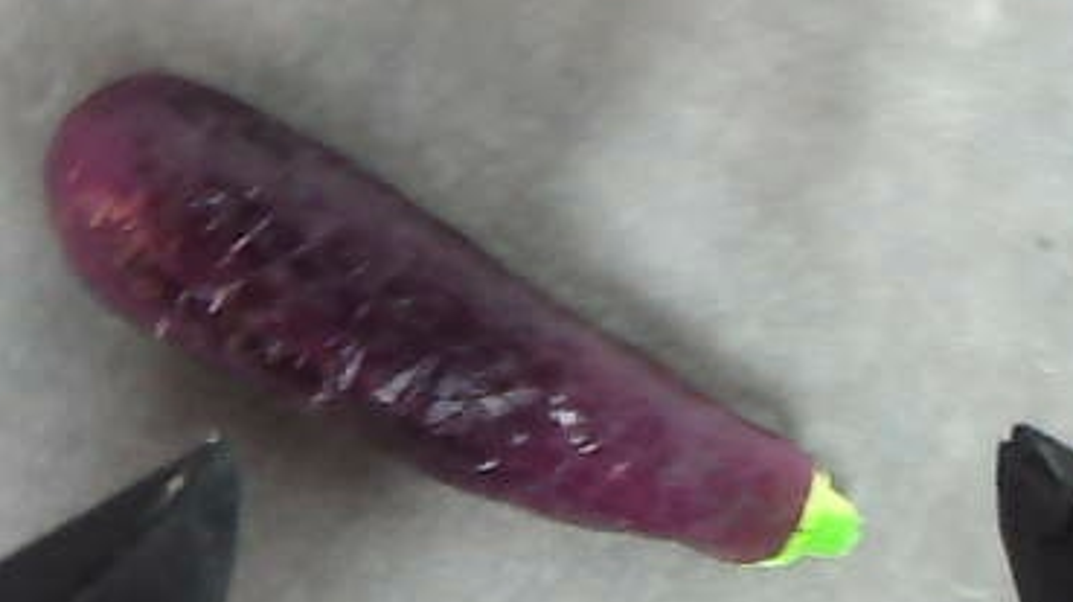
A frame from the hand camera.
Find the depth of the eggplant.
about 20.5 cm
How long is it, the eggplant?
about 16.7 cm
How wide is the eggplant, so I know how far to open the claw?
about 3.6 cm
